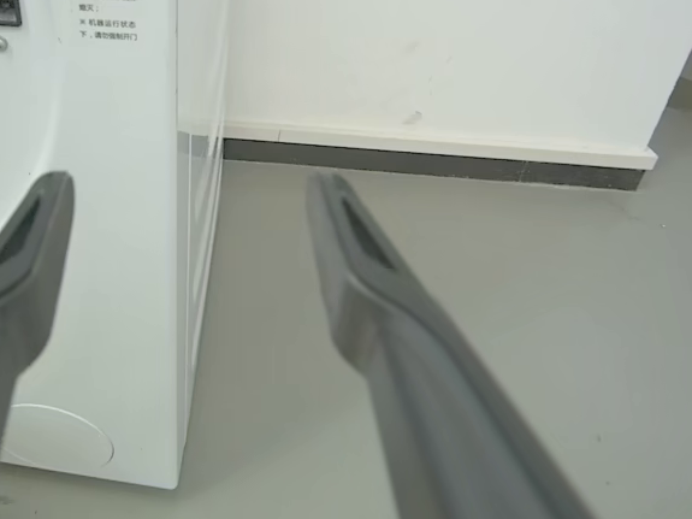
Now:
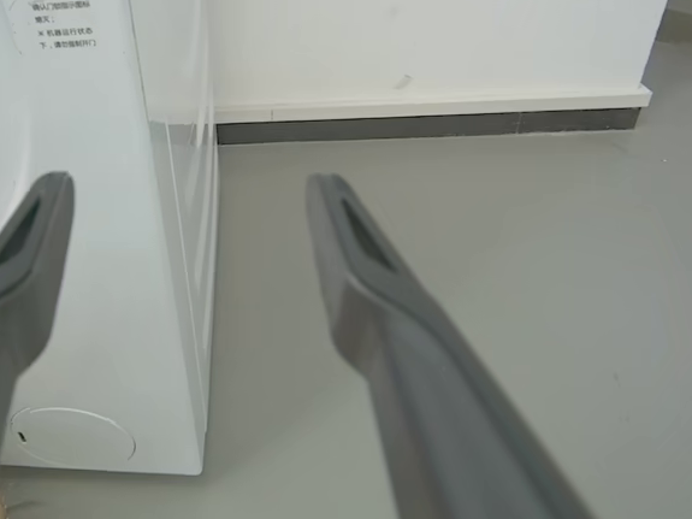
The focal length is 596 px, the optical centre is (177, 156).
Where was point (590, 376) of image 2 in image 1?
[574, 431]
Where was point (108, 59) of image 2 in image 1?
[147, 56]
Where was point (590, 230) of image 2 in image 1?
[585, 286]
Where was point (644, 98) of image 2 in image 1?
[649, 161]
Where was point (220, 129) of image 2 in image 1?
[227, 144]
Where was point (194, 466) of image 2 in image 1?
[170, 480]
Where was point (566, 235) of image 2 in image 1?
[561, 288]
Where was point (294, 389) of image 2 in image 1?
[276, 412]
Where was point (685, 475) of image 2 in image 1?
out of view
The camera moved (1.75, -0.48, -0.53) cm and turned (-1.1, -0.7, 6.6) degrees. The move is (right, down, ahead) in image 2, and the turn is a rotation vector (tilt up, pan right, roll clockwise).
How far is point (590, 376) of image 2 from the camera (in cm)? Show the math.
Match in image 1: (574, 431)
Lens distortion: too large to triangulate
Depth by eye ≈ 61.4 cm
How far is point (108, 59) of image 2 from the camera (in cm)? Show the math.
Match in image 1: (147, 56)
Lens distortion: small
With the camera's turn undone = (147, 56) rotated by (1.1, 0.7, -6.6) degrees = (142, 48)
Shift in x = 142 - 108 = 34 px
Pixels from centre = 142 - 177 = -35 px
Depth = (focal length * move right - pixels from centre * move ahead) / shift = (596 * 1.75 - (-35) * (-0.53)) / 34 = (1043 - 18.55) / 34 = 1024.45 / 34 = 30.1 cm
